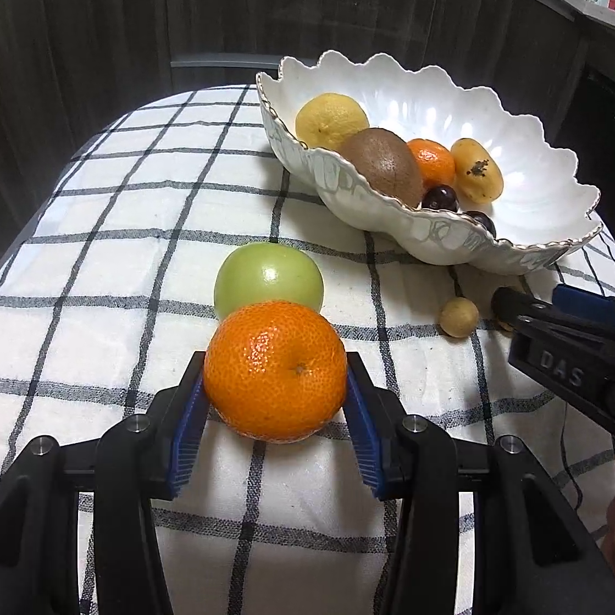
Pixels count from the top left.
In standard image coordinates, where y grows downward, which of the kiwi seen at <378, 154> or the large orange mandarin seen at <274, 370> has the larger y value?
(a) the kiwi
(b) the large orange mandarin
b
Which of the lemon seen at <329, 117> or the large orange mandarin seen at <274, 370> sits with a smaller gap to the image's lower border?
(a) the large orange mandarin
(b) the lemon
a
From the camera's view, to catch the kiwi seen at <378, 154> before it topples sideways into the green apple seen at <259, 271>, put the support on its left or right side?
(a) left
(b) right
a
